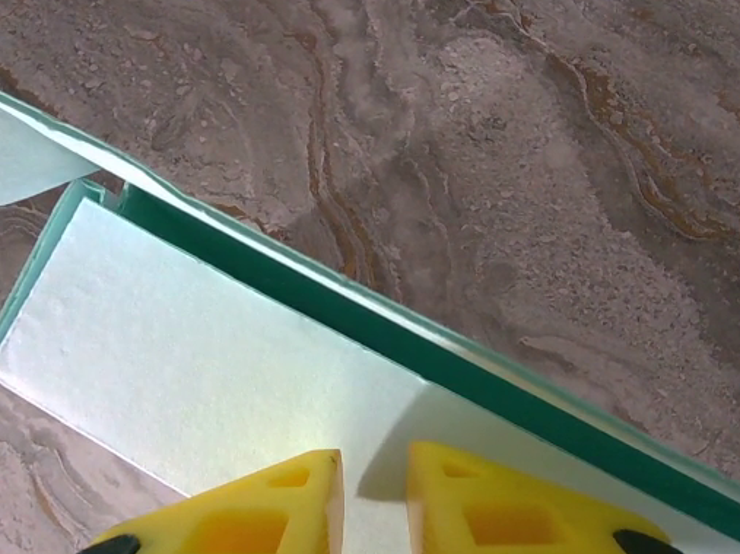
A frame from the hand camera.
Looking at this photo, would you say the spot at x=514, y=446 is nearer to the camera than the spot at x=459, y=73? Return a boolean. -> true
How far into the scene is the spot at x=332, y=35, counting from the camera (cm)? Leave out the unit. -> 23.5
Please report the distance between the lens and the spot at x=473, y=134. In cm, please. Leave out the unit. -> 22.4
which is nearer, the spot at x=378, y=38 or the spot at x=29, y=286 -> spot at x=29, y=286
Distance between the spot at x=459, y=73 and the spot at x=29, y=286 please
In cm, please. Leave out the unit. -> 18.0
What's the distance to the spot at x=491, y=407 from the camera position (cm)? Leave out the unit. -> 9.9
Measure the straight-line distance from the spot at x=332, y=35 to the spot at x=378, y=38. In cm, please. Leave out the unit. -> 2.0
